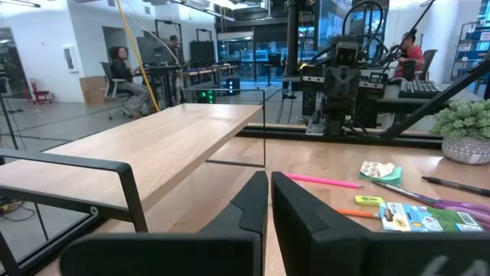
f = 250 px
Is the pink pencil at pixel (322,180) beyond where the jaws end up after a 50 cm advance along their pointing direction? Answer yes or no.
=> No.
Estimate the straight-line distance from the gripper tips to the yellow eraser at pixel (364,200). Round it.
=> Approx. 38 cm.
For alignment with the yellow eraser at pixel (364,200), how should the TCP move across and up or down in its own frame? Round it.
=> Right: 19 cm and down: 19 cm.
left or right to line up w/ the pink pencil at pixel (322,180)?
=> Right.
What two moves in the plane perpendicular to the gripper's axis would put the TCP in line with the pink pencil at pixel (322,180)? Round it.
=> Right: 14 cm and down: 19 cm.
